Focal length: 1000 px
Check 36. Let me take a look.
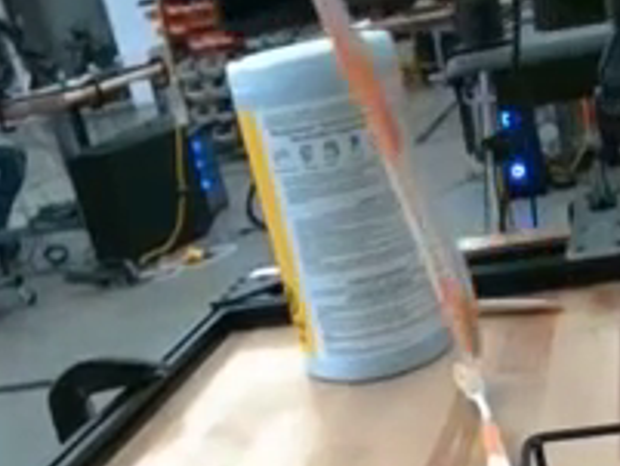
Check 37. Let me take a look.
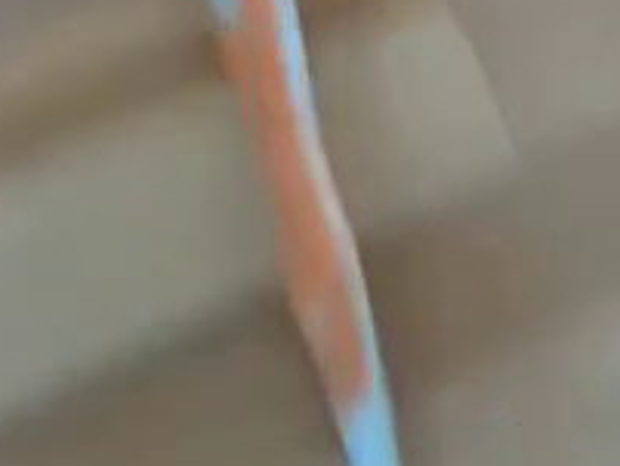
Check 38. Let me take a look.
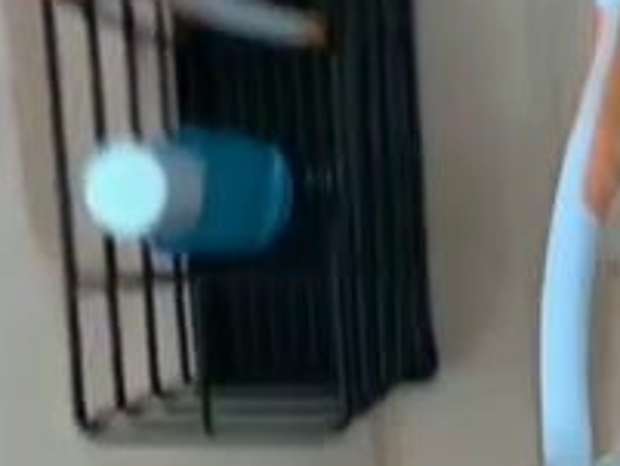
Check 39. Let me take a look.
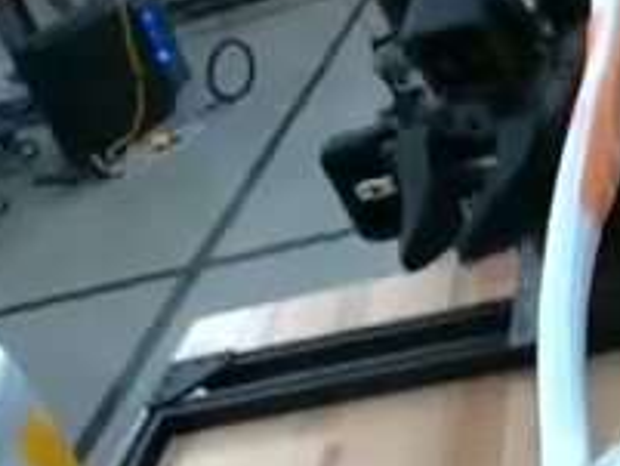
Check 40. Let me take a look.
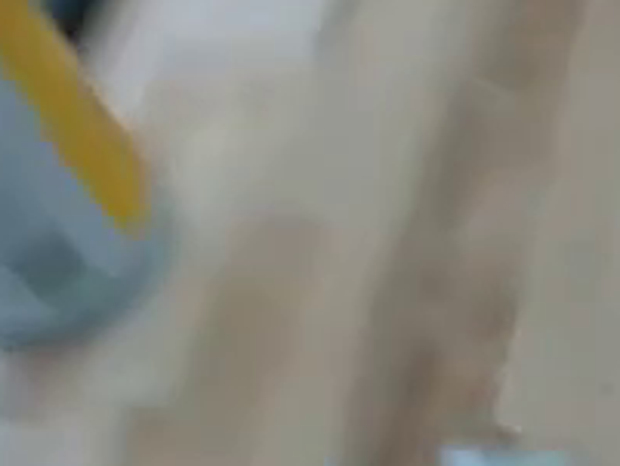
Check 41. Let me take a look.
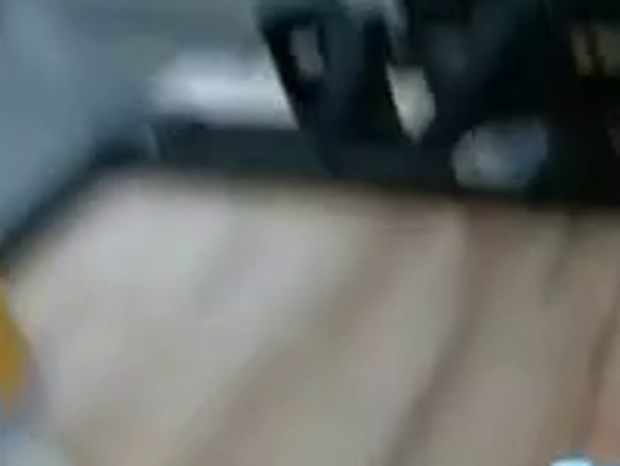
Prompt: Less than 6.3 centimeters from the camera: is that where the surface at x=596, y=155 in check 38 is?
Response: Nope.

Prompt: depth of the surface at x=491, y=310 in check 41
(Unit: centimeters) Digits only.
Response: 56.5

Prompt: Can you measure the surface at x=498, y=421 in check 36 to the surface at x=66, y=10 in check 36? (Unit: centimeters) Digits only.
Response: 445.3

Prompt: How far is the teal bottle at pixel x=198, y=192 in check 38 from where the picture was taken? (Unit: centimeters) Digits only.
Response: 27.7

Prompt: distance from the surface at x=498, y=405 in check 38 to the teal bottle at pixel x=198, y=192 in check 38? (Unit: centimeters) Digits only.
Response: 12.7

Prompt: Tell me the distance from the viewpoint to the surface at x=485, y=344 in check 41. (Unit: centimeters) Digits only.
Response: 54.2

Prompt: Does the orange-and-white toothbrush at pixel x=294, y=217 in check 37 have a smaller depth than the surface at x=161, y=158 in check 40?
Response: Yep.

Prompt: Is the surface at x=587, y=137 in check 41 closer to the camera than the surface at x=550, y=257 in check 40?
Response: Nope.

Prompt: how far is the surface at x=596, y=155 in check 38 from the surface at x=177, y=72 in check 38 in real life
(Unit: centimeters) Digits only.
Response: 26.0

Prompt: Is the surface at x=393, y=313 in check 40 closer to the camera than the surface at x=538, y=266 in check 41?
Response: Yep.

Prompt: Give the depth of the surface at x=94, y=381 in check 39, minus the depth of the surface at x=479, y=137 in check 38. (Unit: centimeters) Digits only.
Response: 249.4

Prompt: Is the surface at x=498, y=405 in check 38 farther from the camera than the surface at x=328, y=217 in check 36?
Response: Nope.

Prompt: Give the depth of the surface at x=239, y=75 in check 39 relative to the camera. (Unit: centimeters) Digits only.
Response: 508.7

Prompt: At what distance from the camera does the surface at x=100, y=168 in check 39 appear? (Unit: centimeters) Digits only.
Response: 449.6

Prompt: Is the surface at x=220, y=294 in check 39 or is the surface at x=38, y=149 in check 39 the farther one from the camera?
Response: surface at x=38, y=149 in check 39

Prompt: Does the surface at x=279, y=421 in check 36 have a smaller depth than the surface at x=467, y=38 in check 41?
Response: Nope.

